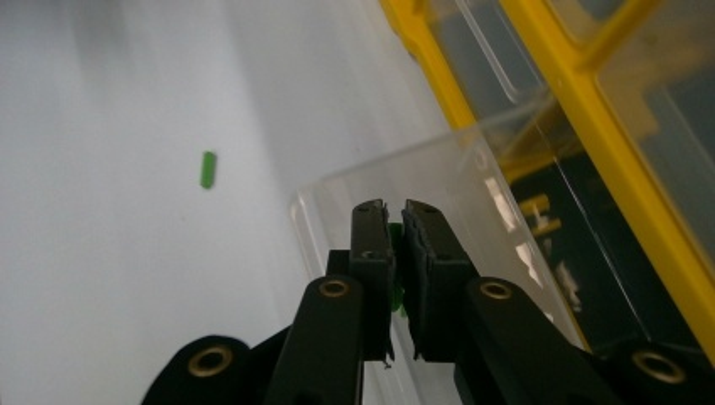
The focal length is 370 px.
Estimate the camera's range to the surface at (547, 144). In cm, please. 19.9 centimetres
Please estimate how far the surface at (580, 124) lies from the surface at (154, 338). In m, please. 0.251 metres
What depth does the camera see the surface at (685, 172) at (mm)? 110 millimetres
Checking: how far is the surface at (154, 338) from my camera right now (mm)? 224 millimetres
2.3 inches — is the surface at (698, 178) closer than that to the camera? nope
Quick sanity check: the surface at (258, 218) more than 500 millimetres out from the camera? nope
